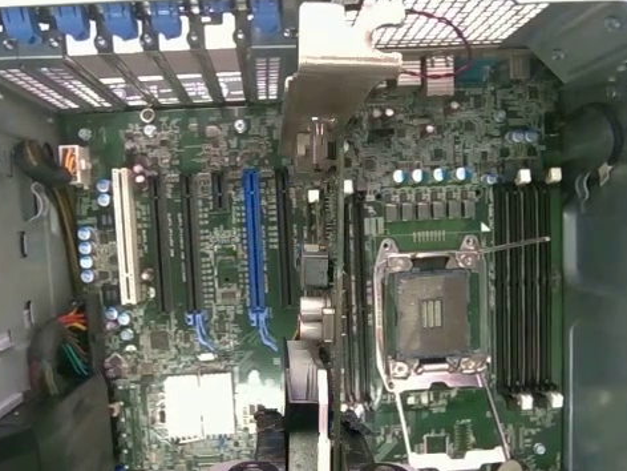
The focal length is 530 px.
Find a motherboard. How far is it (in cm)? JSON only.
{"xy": [215, 248], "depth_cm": 34.3}
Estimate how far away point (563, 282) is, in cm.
35.0
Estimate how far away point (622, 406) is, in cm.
29.7
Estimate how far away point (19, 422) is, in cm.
23.8
